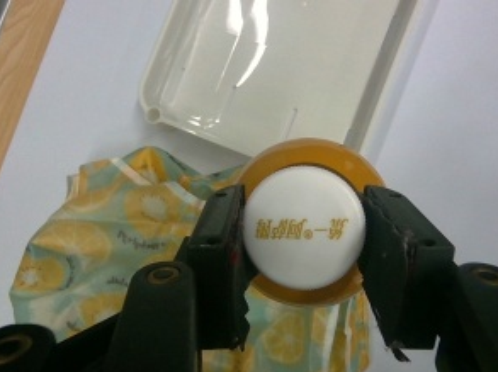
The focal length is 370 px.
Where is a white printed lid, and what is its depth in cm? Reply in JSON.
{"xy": [303, 221], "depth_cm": 9.5}
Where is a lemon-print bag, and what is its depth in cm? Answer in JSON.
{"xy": [116, 230], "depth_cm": 27.2}
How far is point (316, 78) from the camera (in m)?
0.349
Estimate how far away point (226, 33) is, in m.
0.357
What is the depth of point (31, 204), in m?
0.377
